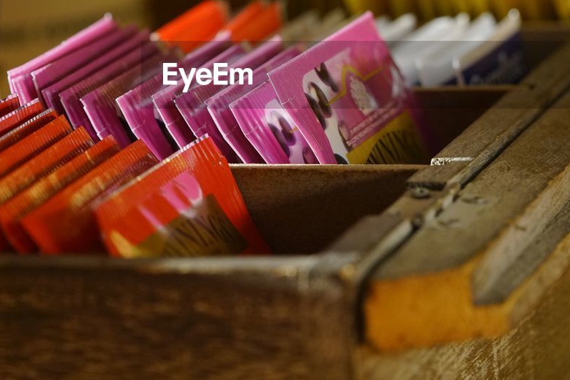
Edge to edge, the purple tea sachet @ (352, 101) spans 68 mm.
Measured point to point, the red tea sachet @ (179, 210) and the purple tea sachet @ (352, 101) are 123 mm apart.
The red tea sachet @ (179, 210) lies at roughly 639 mm from the camera.
